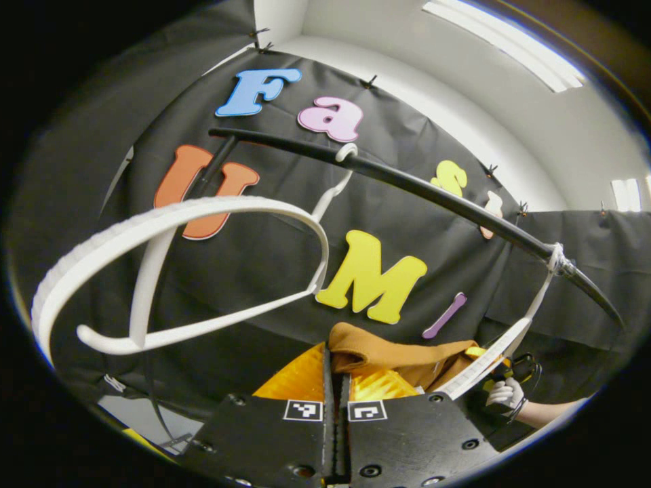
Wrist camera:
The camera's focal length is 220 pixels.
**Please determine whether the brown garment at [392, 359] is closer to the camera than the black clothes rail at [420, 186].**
yes

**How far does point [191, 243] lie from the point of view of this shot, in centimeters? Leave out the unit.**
49.4

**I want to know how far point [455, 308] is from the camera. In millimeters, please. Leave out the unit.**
757

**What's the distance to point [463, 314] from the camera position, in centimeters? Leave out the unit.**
77.9

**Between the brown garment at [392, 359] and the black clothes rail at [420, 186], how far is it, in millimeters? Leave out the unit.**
146

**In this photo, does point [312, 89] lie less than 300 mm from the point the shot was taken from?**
no

